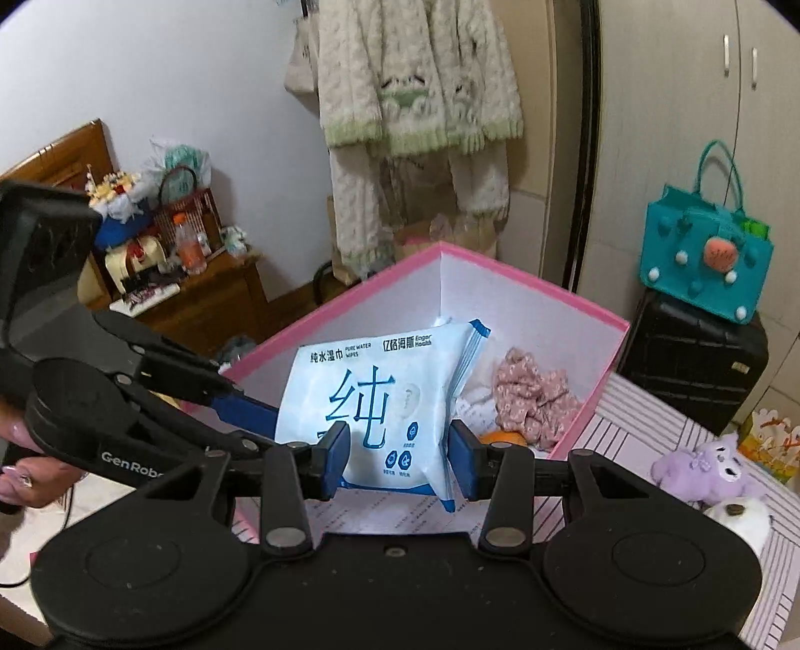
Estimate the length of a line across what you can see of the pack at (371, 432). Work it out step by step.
Actual size ≈ 6.9 cm
Edges: (361, 488), (391, 335)
Size in pixels = √((391 - 361)² + (488 - 335)²) = 156 px
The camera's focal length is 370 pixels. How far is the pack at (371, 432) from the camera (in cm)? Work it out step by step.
Distance = focal length × actual size / size in pixels = 370 × 6.9 / 156 = 16.4 cm
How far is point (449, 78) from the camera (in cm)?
72.8
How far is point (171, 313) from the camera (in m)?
0.881
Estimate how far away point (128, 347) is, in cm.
15.5
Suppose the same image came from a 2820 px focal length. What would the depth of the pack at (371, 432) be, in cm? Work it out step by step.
Distance = focal length × actual size / size in pixels = 2820 × 6.9 / 156 = 124.7 cm
